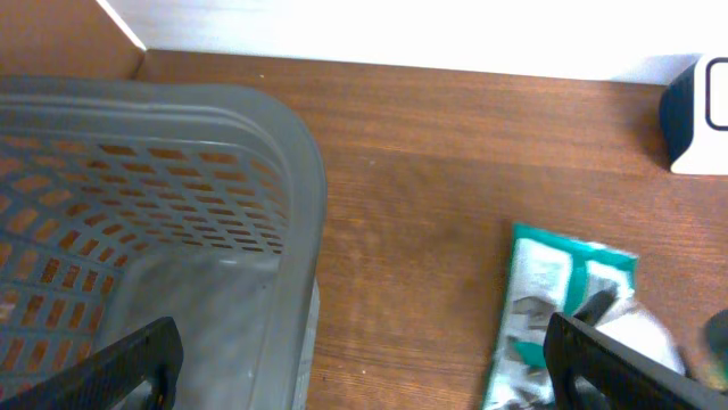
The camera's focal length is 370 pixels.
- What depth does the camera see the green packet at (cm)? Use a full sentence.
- The distance between the lens and the green packet is 41.5 cm.
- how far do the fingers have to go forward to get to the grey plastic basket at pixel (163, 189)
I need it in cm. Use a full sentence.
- The forward distance from the fingertips along the tool axis to the grey plastic basket is 19.6 cm.
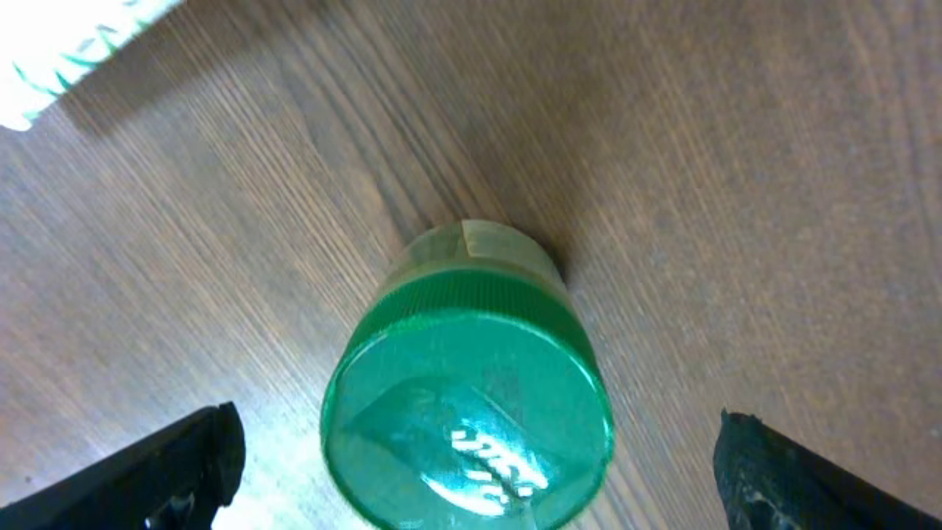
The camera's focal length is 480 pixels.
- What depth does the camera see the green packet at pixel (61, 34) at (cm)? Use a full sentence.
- The distance between the lens and the green packet at pixel (61, 34) is 13.9 cm.
